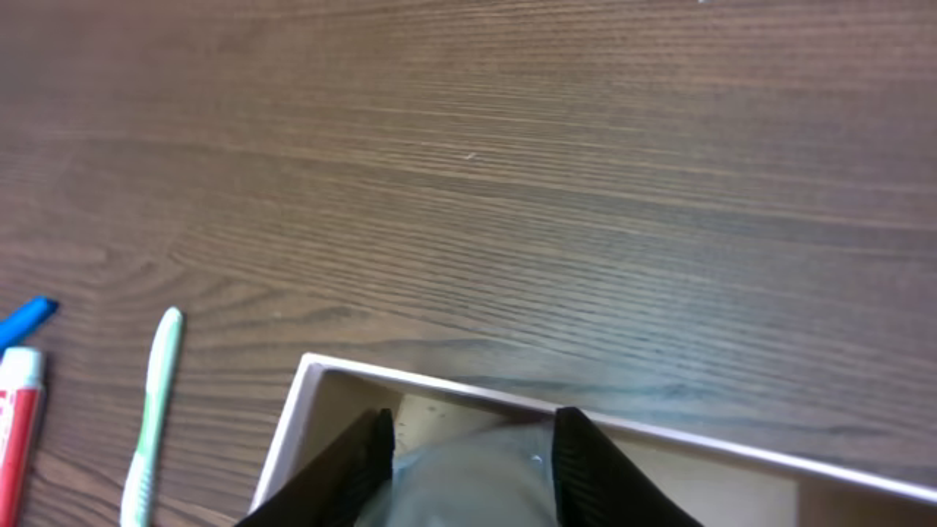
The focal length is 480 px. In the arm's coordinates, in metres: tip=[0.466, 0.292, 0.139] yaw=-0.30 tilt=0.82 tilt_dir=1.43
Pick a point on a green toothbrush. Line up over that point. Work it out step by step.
Green toothbrush: at (138, 488)
Going straight down, the gripper lands at: (516, 443)
Error right in the picture ≈ -0.196 m
Error up in the picture ≈ -0.023 m
Picture right, in the arm's axes = (cos(yaw), sin(yaw)) = (cos(-0.30), sin(-0.30)) = (0.955, -0.296)
Picture up, in the arm's axes = (-sin(yaw), cos(yaw)) = (0.296, 0.955)
Move = error right * picture right + error up * picture up = -0.196 * (0.955, -0.296) + (-0.023) * (0.296, 0.955) = (-0.194, 0.036) m
Target = tip + move = (0.466, 0.292) + (-0.194, 0.036) = (0.272, 0.328) m
Distance to move = sqrt((-0.194)^2 + 0.036^2) = 0.197 m
Lined up to begin with (within 0.02 m)? 0.197 >= 0.02, so no
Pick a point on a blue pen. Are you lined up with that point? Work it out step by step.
Blue pen: at (31, 315)
Going straight down, the gripper lands at: (516, 443)
Error right in the picture ≈ -0.303 m
Error up in the picture ≈ 0.074 m
Picture right, in the arm's axes = (cos(yaw), sin(yaw)) = (cos(-0.30), sin(-0.30)) = (0.955, -0.296)
Picture up, in the arm's axes = (-sin(yaw), cos(yaw)) = (0.296, 0.955)
Move = error right * picture right + error up * picture up = -0.303 * (0.955, -0.296) + 0.074 * (0.296, 0.955) = (-0.267, 0.160) m
Target = tip + move = (0.466, 0.292) + (-0.267, 0.160) = (0.199, 0.452) m
Distance to move = sqrt((-0.267)^2 + 0.160^2) = 0.311 m
Lined up (within 0.02 m)? 0.311 >= 0.02, so no
